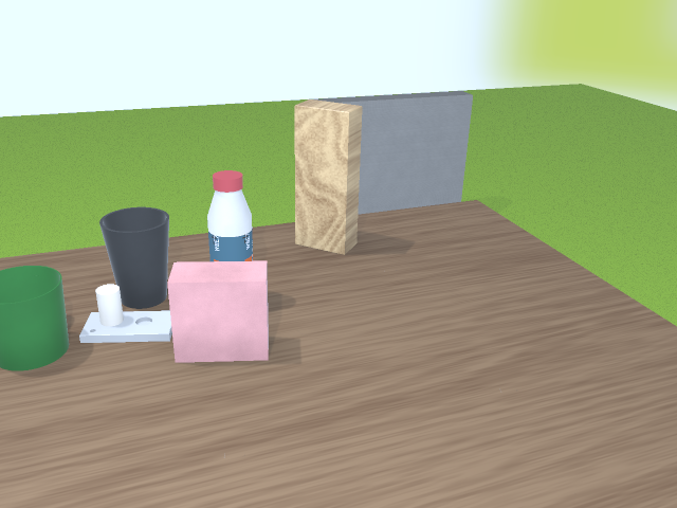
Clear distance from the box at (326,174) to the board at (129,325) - 8.7 inches
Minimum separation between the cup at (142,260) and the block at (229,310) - 2.6 inches
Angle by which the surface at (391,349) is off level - 0°
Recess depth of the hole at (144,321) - 0.2 inches
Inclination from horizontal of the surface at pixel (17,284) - 87°
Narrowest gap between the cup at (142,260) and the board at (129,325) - 0.7 inches
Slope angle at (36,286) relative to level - 87°
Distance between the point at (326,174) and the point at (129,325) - 11.6 inches
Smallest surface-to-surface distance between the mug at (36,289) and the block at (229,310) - 4.0 inches
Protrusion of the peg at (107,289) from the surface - 1.4 inches
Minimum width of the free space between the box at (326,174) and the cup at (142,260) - 7.2 inches
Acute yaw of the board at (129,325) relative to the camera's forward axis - 85°
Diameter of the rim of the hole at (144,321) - 0.6 inches
